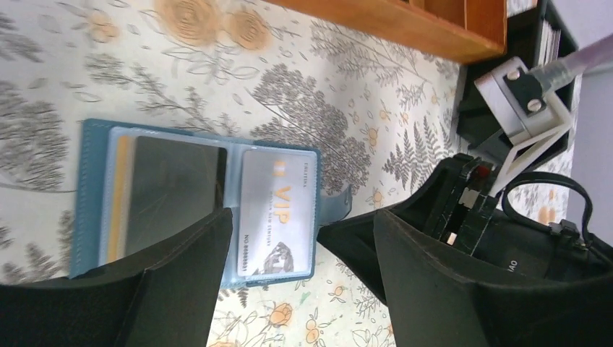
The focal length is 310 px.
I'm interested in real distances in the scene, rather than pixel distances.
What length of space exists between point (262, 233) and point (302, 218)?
0.033 meters

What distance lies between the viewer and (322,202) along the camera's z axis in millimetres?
257

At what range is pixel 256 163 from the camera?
0.214 metres

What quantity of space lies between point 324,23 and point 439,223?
0.615 ft

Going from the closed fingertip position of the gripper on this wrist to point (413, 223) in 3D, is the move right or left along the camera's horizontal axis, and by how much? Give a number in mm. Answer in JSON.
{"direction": "right", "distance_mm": 65}

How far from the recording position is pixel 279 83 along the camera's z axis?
0.773ft

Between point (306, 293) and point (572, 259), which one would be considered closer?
point (572, 259)

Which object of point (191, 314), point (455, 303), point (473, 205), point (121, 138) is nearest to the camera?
point (455, 303)

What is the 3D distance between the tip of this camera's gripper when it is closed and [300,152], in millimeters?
89

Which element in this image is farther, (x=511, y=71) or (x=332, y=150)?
(x=332, y=150)

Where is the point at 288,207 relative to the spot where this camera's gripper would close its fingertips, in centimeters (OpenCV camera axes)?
(-1.2, 0.4, 7.5)

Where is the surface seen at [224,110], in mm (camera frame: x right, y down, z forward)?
(-57, -45, 211)

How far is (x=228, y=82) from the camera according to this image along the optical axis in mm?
213

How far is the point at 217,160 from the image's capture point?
0.662 ft

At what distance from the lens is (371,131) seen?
0.291m

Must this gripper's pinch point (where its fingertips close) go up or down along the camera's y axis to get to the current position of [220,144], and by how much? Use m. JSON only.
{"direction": "up", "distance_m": 0.040}

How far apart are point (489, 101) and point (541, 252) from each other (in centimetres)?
8.1

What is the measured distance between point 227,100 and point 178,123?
0.036 metres

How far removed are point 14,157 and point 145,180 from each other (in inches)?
2.32

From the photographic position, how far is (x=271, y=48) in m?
0.231

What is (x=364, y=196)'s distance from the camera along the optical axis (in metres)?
0.287

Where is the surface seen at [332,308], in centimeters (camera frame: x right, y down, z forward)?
(2.1, 11.3, 26.6)

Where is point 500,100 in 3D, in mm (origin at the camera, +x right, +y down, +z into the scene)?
(99, -40, 159)

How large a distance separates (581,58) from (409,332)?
0.454 ft

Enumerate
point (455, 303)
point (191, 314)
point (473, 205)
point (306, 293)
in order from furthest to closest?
point (306, 293), point (473, 205), point (191, 314), point (455, 303)

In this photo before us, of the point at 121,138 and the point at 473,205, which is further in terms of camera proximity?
the point at 121,138

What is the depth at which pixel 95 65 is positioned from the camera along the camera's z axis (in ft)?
0.557
